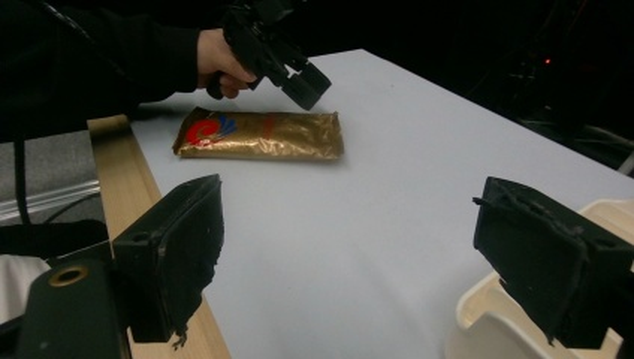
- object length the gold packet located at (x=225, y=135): 19.5 cm
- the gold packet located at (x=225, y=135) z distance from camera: 38.5 cm
